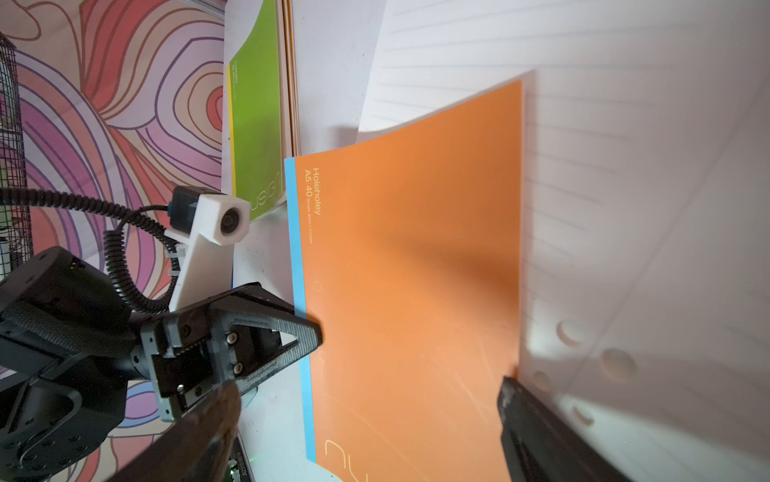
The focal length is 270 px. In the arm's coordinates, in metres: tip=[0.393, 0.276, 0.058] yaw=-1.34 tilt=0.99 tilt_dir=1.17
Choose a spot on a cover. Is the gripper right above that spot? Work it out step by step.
Cover: pixel (408, 272)
Spot straight below the gripper: (445, 366)
Offset right in the image ≈ -0.019 m
Offset up in the image ≈ 0.038 m
Image right, in the arm's axes = (cos(yaw), sin(yaw)) = (cos(-1.34), sin(-1.34)) = (0.229, -0.973)
Image up, in the arm's axes = (-sin(yaw), cos(yaw)) = (0.973, 0.229)
Move = offset right × image right + offset up × image up = -0.019 × (0.229, -0.973) + 0.038 × (0.973, 0.229) = (0.033, 0.027) m
Target = tip + move = (0.393, 0.276) + (0.033, 0.027) = (0.426, 0.303) m
Distance to move = √(0.033² + 0.027²) = 0.043 m
Lined up (within 0.02 m)? 0.043 ≥ 0.02, so no
